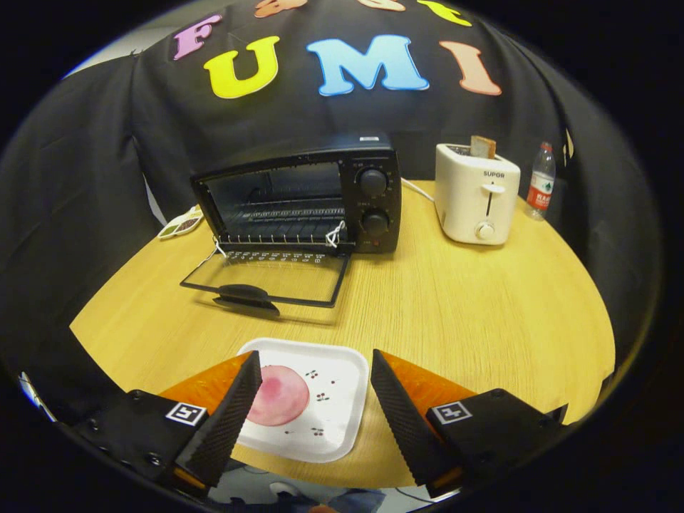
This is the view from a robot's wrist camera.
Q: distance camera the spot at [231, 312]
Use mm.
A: roughly 306 mm
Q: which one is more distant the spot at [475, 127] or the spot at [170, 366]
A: the spot at [475, 127]
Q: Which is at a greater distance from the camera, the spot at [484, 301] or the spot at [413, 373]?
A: the spot at [484, 301]
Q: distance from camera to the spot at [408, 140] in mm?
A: roughly 638 mm
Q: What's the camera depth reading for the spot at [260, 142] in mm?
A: roughly 692 mm
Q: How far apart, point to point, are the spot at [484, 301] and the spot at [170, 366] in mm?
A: roughly 444 mm
